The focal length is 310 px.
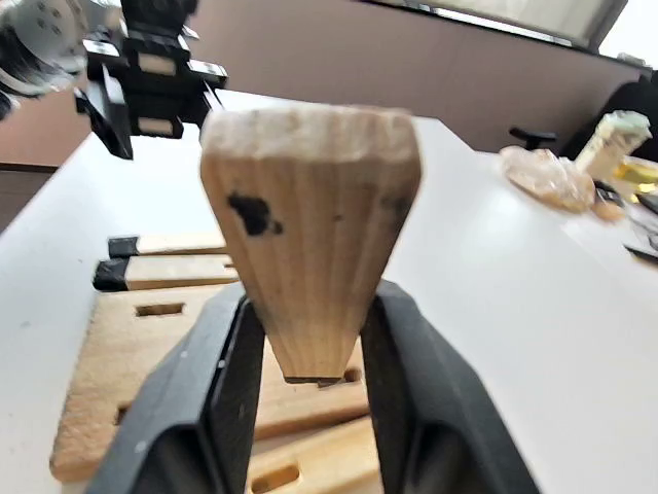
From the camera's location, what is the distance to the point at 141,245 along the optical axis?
12.28 inches

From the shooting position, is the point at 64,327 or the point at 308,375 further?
the point at 64,327

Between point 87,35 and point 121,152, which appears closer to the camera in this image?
point 121,152

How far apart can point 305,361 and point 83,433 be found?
0.163m

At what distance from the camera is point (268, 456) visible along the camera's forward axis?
185 millimetres

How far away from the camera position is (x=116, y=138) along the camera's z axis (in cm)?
17.0

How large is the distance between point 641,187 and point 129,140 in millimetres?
929

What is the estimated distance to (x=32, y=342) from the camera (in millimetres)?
236

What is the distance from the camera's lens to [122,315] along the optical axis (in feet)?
0.794

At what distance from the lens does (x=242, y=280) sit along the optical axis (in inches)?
2.59

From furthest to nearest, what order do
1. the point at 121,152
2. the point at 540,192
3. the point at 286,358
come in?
the point at 540,192, the point at 121,152, the point at 286,358

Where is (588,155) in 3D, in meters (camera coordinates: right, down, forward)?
(0.542, -0.223, 0.638)

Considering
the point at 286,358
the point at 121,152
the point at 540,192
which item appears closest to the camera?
the point at 286,358

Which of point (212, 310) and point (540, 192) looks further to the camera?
point (540, 192)

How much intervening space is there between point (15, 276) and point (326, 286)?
34.7 centimetres

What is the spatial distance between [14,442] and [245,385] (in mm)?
227

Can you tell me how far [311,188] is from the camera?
0.160 feet

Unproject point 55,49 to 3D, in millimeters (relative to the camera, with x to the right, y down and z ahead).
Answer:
(-220, -176, 250)

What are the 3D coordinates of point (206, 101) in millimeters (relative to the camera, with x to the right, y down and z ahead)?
(-82, -113, 217)

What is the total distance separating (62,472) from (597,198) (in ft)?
2.642

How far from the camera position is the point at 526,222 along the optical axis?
1.605 ft

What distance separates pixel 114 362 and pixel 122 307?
0.171ft

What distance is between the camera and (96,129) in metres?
0.182
